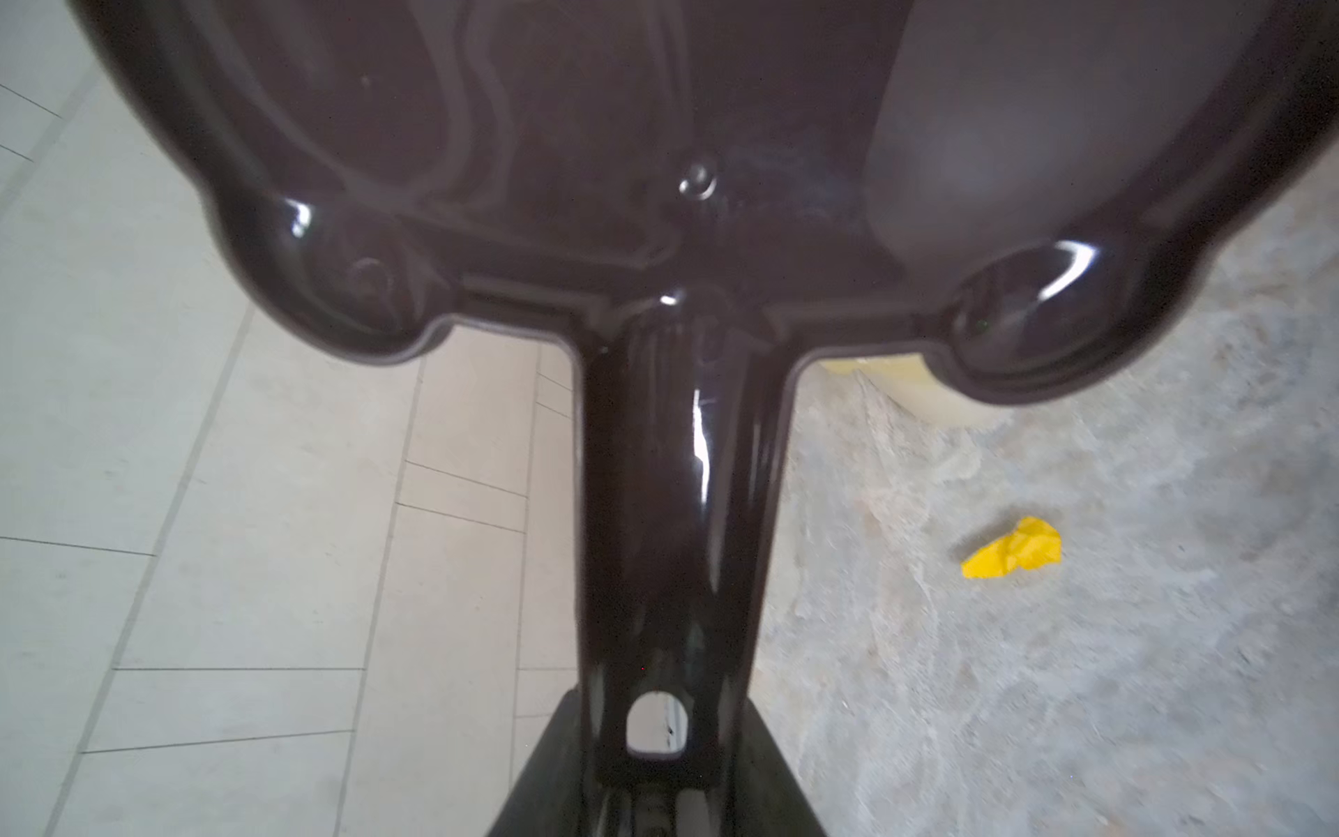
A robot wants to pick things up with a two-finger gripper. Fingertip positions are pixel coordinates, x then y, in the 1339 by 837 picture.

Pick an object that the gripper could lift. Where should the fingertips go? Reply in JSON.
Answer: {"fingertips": [[985, 531], [1037, 587]]}

